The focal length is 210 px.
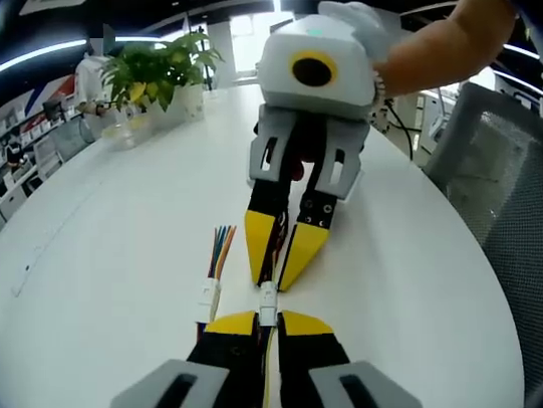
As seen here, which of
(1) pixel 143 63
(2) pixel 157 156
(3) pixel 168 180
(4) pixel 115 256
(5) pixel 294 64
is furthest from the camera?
(1) pixel 143 63

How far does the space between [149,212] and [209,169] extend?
0.11 m

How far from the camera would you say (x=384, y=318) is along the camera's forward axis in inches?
4.29

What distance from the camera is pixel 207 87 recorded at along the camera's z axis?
1874 mm

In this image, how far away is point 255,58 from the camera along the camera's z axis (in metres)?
4.00

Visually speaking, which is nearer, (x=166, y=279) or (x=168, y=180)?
(x=166, y=279)

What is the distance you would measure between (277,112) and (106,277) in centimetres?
21.0

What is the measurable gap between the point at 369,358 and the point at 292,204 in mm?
156

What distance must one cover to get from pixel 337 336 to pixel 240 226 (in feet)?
0.41

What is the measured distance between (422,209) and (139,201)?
34.9 cm

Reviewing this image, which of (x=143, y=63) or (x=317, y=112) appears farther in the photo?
(x=143, y=63)

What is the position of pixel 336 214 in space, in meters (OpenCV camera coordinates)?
(0.062, 0.010, 0.195)

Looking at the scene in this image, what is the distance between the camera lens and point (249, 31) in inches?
142.38

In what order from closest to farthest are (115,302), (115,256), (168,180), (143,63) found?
(115,302) < (115,256) < (168,180) < (143,63)

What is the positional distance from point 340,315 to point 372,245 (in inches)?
2.72

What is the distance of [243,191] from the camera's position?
0.785ft

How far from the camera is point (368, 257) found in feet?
0.49

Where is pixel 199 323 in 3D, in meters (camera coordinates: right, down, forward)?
(-0.045, 0.073, 0.110)

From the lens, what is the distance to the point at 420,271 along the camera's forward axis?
132mm

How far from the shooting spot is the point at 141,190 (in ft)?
0.89

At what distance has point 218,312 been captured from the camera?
0.410ft

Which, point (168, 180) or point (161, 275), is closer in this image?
point (161, 275)

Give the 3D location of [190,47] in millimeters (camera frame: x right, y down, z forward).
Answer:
(-230, -449, 451)
